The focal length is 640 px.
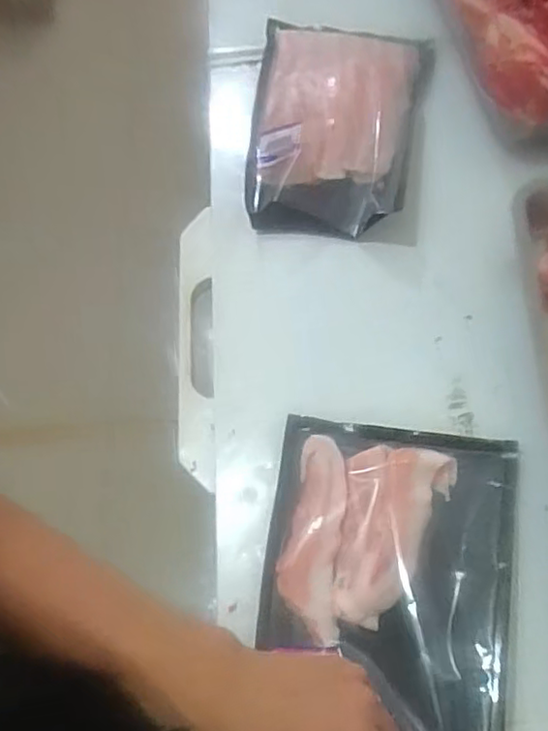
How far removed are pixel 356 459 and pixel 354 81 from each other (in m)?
0.41

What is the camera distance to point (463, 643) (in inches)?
18.30

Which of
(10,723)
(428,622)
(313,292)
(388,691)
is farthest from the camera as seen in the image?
(313,292)

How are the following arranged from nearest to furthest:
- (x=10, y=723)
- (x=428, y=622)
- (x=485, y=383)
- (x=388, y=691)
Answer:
(x=10, y=723), (x=388, y=691), (x=428, y=622), (x=485, y=383)

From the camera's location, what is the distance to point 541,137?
27.07 inches

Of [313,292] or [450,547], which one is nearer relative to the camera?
[450,547]

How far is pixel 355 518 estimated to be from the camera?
518mm

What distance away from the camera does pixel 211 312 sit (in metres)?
0.67

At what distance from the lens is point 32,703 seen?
387 mm

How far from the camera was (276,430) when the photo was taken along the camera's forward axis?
582 millimetres

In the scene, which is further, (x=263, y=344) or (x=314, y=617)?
(x=263, y=344)

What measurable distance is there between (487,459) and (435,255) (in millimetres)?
219

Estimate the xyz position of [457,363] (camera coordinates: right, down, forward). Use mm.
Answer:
(171, -1, 584)

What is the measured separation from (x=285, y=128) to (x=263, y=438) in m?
0.33

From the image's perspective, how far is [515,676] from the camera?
0.45m

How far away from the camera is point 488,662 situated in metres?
0.46

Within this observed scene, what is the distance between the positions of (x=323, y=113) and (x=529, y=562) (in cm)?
49.9

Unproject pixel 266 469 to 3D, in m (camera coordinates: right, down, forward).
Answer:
(-0.005, 0.092, 0.567)

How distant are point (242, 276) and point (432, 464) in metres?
0.28

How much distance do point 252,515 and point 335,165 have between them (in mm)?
376

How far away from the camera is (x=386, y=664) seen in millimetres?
456

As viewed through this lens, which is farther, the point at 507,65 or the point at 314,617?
the point at 507,65

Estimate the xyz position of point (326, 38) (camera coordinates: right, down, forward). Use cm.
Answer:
(6.5, -37.0, 77.2)
